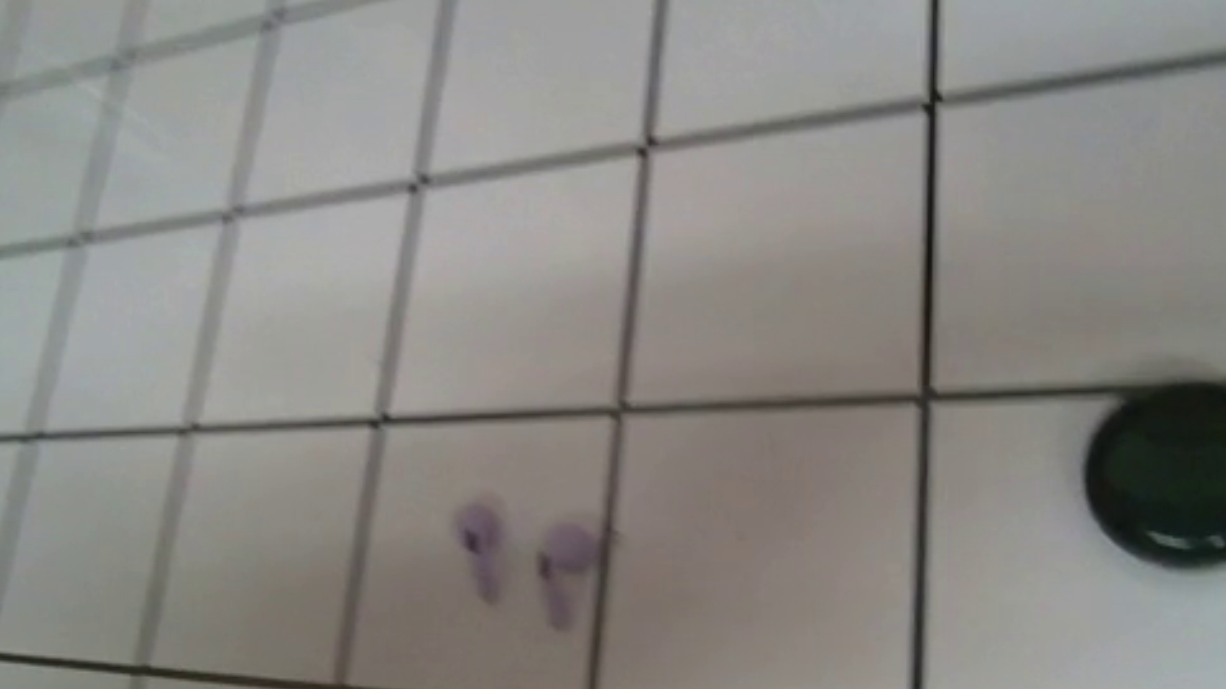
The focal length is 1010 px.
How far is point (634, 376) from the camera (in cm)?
34.1
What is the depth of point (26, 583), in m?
0.440
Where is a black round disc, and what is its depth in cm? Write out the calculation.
Position in the image: (1194, 473)
Endpoints: (1192, 384), (1192, 567)
Size in the image = 567 - 384 = 183 px
True size ~ 4.7 cm
Distance = focal length * true size / size in the image = 1010 * 4.7 / 183 = 25.9 cm
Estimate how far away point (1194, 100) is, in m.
0.289
